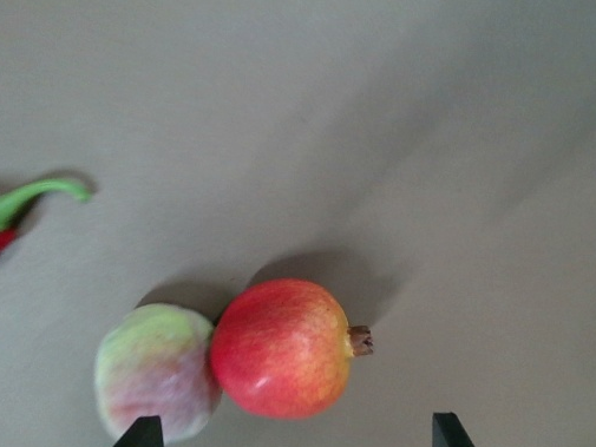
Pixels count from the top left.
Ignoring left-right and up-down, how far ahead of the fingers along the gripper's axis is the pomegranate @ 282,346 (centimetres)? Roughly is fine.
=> The approach-axis offset between the TCP and the pomegranate @ 282,346 is 5cm.
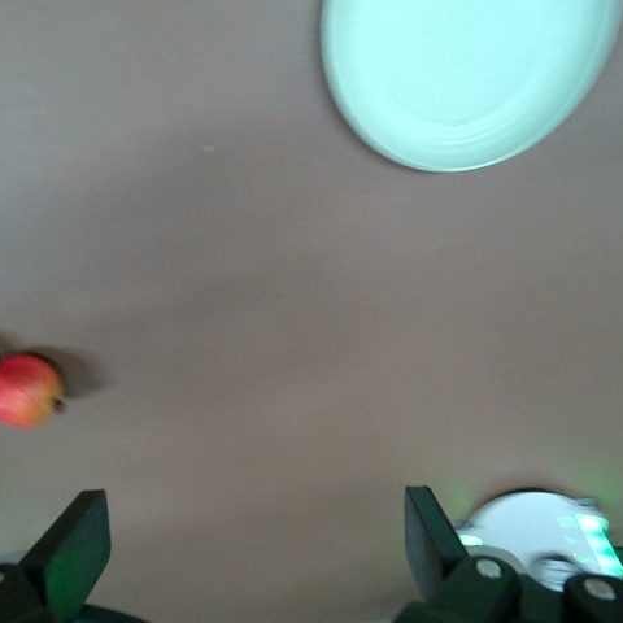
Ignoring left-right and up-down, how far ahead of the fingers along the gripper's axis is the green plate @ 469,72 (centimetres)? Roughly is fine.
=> The approach-axis offset between the TCP and the green plate @ 469,72 is 29cm.
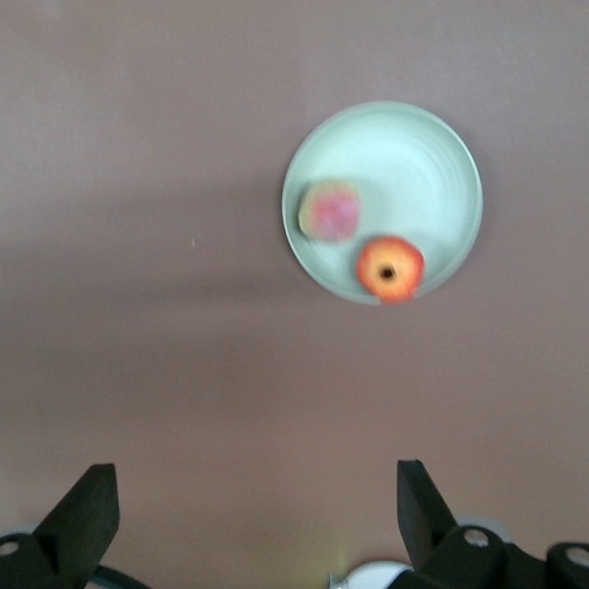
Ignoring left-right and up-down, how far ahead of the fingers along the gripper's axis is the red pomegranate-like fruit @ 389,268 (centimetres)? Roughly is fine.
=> The approach-axis offset between the TCP and the red pomegranate-like fruit @ 389,268 is 40cm.
